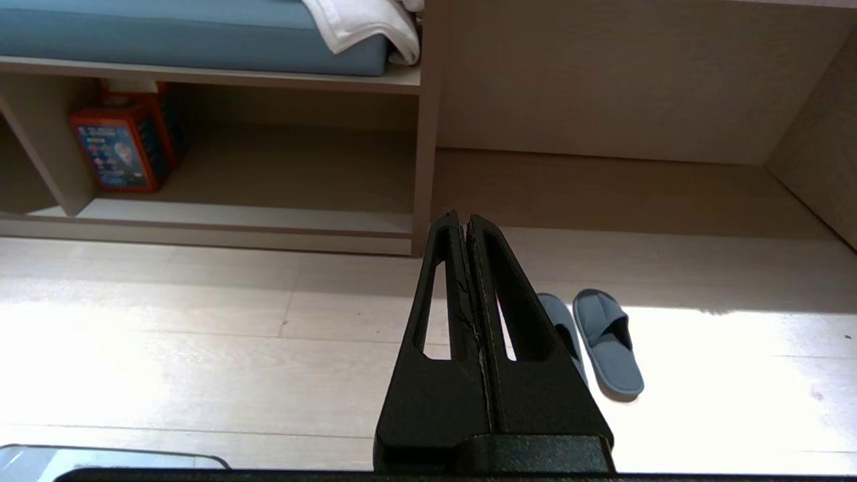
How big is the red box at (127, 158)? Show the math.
Physical size ≈ 22.4 cm
Edges: (103, 99), (141, 192)
Size in the image = √((141 - 103)² + (192 - 99)²) = 100 px
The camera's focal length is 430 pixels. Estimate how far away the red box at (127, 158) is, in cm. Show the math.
Depth = focal length × physical size / size in the image = 430 × 22.4 / 100 = 96.3 cm
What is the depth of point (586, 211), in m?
1.231
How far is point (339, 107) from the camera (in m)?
1.331
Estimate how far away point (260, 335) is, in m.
0.867
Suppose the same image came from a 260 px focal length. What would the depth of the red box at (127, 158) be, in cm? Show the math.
Depth = focal length × physical size / size in the image = 260 × 22.4 / 100 = 58.2 cm
